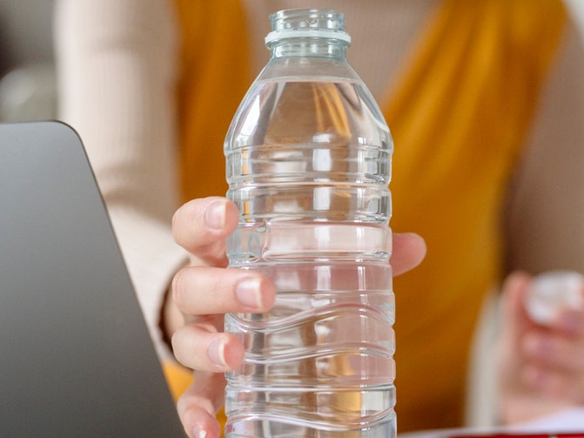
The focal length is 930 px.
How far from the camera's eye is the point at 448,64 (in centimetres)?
122

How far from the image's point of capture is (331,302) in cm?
51

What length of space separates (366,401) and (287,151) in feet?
0.47

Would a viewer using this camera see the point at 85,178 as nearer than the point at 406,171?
Yes

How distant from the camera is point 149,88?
3.38 ft

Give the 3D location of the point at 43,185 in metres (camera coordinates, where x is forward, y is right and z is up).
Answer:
(0.42, -0.11, 0.01)

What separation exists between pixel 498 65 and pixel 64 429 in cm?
90

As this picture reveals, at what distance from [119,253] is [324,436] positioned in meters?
0.16

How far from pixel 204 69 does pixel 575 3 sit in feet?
5.11

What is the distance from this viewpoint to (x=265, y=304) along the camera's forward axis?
0.40 m

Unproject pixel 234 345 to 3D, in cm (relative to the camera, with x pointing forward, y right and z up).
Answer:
(42, -3, -6)

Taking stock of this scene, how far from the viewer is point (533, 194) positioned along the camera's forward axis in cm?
128

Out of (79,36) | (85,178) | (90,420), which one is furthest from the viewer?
(79,36)

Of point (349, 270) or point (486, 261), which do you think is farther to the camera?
point (486, 261)

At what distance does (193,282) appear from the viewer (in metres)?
0.44

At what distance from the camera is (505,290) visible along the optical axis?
46.1 inches

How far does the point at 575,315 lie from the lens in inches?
35.5

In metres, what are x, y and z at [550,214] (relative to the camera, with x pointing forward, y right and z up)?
(1.27, 0.35, 0.01)

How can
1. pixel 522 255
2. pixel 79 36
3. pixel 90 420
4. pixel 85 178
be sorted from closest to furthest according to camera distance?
pixel 85 178, pixel 90 420, pixel 79 36, pixel 522 255

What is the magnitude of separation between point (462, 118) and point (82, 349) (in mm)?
832

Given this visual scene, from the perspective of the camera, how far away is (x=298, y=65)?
487 mm

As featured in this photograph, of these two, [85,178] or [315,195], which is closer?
[85,178]

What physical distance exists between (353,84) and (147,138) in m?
0.51
